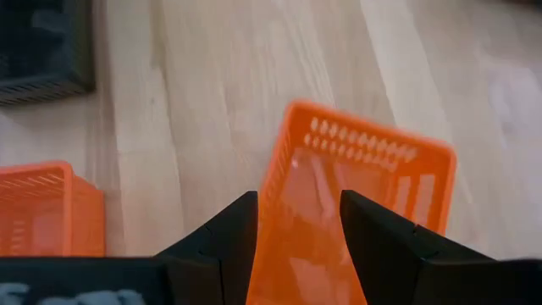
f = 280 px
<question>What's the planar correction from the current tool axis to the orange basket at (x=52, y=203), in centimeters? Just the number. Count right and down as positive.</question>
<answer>[-18.1, 5.3]</answer>
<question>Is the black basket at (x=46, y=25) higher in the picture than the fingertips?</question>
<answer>yes</answer>
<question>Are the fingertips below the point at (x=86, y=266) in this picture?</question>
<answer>no</answer>
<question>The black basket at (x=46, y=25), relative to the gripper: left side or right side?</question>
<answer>left</answer>
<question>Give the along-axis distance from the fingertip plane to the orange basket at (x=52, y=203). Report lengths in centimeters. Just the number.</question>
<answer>8.7</answer>
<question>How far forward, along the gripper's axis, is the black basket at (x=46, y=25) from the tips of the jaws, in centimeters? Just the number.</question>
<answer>17.4</answer>
